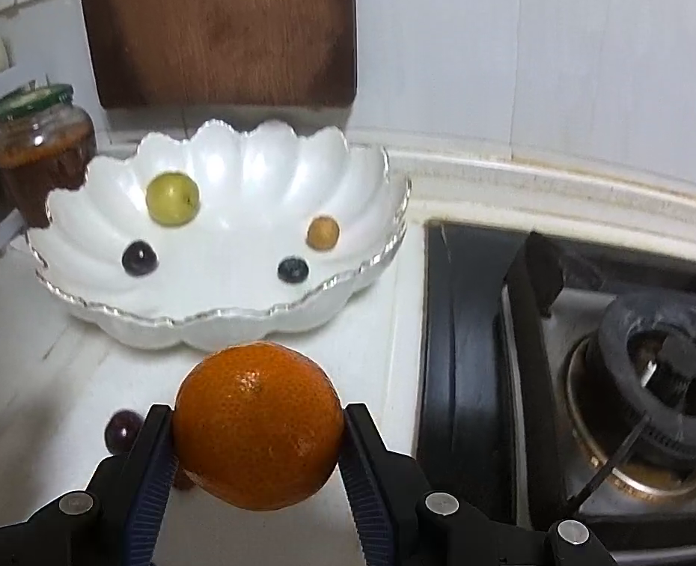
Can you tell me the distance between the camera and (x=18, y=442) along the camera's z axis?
217 mm

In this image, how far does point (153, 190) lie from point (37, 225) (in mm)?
124

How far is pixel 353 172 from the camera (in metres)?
0.391

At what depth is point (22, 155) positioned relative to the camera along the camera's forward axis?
1.016 feet

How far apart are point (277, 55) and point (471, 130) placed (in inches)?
7.57

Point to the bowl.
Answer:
[117,316]

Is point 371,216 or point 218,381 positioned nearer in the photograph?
point 218,381

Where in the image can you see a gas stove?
[655, 375]

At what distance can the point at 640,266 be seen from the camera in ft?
0.969

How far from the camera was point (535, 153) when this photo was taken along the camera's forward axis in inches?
16.50

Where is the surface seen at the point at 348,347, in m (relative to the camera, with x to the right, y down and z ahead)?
(0.001, 0.041, 0.295)

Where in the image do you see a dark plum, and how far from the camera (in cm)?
(123, 430), 21.1 cm

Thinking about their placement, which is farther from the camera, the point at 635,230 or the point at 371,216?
the point at 635,230

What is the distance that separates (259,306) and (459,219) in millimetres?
211

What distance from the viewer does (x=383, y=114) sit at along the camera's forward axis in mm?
421

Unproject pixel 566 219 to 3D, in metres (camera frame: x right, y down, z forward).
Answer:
(0.226, -0.064, 0.433)

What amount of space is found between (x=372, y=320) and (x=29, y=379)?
24.3cm

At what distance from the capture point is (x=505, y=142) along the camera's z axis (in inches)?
16.49

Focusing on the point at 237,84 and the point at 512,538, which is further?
the point at 237,84

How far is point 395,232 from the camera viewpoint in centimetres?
28.5
